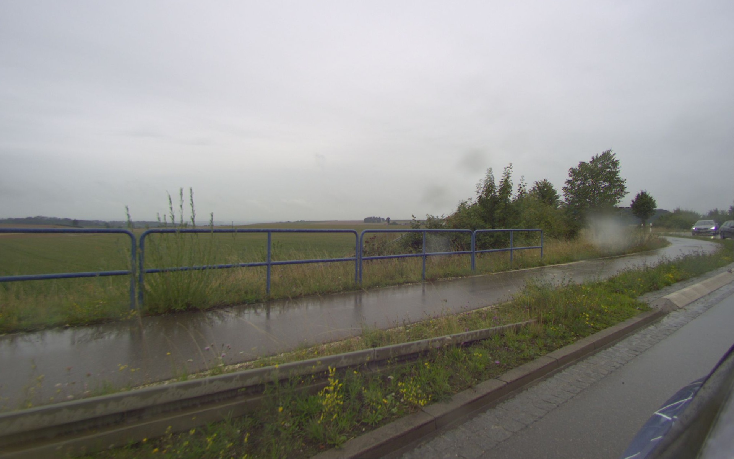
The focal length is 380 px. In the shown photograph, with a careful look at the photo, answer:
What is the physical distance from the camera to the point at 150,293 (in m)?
5.89

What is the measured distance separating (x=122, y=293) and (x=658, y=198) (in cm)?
7007

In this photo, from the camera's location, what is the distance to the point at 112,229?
524 cm

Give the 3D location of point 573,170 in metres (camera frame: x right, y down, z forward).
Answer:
(15.39, -3.82, 27.68)

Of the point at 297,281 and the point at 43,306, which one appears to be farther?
the point at 297,281

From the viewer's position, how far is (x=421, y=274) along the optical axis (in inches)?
366

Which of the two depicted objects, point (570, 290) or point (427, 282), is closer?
point (570, 290)

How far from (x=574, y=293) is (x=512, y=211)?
9552 mm

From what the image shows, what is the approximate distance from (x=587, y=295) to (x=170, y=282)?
7173 mm

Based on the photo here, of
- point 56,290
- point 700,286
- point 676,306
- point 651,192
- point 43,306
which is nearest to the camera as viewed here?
point 43,306

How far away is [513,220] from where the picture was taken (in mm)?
16805

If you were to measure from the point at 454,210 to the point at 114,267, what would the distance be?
18.4 metres

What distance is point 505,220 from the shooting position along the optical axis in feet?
58.2

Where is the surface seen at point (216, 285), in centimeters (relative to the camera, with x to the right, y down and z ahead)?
(-263, 106, 685)

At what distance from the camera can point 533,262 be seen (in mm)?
12416

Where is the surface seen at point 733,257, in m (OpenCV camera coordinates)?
(14.35, 1.20, 14.66)

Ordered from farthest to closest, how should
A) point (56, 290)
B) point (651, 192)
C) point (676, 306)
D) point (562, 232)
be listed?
point (651, 192), point (562, 232), point (676, 306), point (56, 290)

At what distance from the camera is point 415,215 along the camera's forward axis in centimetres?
1797

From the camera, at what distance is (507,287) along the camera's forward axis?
793cm

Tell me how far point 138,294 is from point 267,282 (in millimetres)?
2498

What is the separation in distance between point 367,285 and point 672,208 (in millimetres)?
70271

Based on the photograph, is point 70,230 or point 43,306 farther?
point 43,306

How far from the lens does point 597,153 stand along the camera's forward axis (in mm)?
27122
